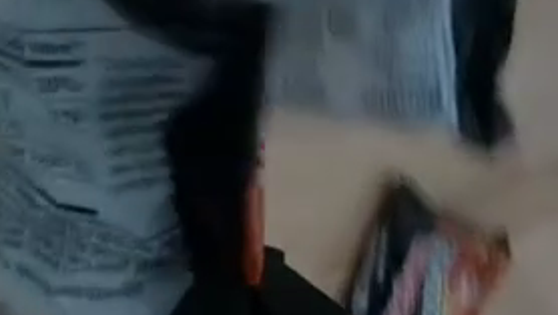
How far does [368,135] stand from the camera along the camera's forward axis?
1.230 feet

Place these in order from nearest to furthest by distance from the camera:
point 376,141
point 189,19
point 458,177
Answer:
point 189,19 < point 376,141 < point 458,177

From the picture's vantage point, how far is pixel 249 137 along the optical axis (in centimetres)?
9.4

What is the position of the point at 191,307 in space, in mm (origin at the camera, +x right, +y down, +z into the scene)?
(-11, 19, 79)

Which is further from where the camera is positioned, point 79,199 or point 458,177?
point 458,177

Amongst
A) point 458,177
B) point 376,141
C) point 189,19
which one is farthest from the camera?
point 458,177

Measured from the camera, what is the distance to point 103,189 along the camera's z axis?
10.2cm

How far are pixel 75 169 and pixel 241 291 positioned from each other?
0.037m

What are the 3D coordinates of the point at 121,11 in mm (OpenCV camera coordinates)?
(-23, -21, 94)

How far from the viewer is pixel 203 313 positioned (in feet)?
0.256

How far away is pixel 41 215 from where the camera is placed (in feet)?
0.357

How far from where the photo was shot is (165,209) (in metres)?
0.100

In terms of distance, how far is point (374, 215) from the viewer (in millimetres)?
401

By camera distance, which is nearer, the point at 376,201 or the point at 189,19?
the point at 189,19

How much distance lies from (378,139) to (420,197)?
5.1 cm

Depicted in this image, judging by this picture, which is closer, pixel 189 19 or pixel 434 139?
pixel 189 19

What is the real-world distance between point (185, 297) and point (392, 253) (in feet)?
1.058

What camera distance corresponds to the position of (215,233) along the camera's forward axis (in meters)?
0.098

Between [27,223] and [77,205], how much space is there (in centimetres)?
1.3

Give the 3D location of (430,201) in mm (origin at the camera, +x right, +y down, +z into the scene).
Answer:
(95, 28, 430)

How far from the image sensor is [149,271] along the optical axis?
0.104 metres
